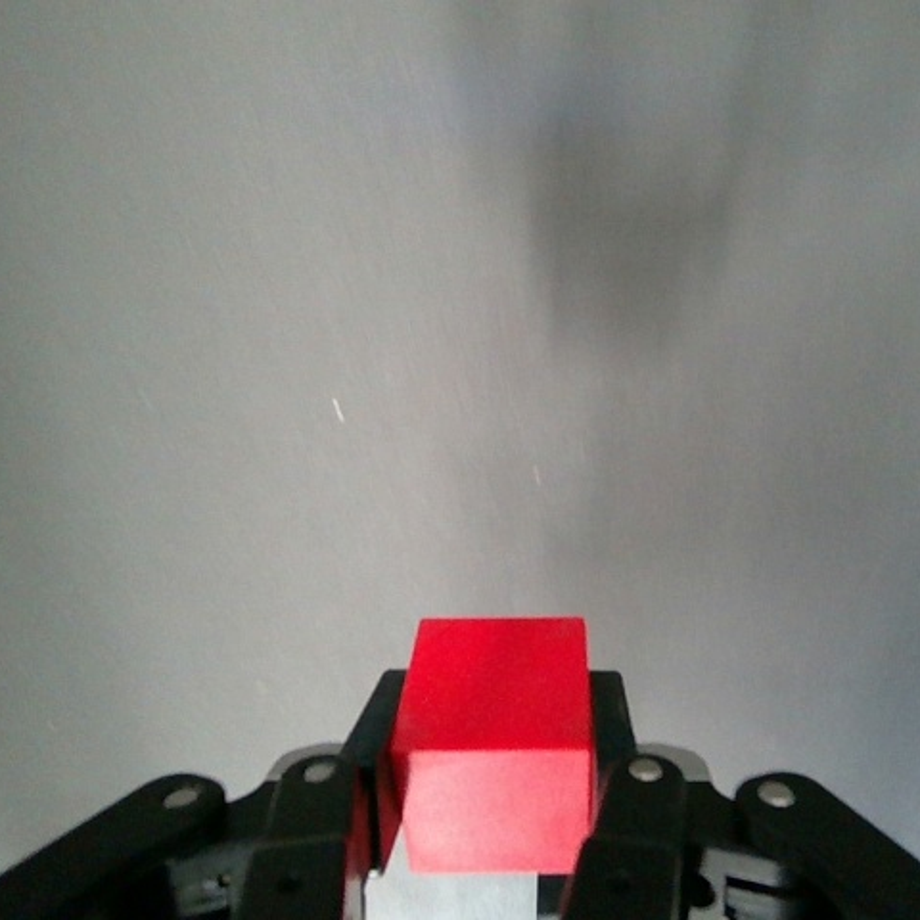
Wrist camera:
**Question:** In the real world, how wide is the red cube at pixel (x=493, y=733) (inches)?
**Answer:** 1.4 in.

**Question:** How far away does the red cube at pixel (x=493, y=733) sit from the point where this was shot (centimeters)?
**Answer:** 13.3 cm.

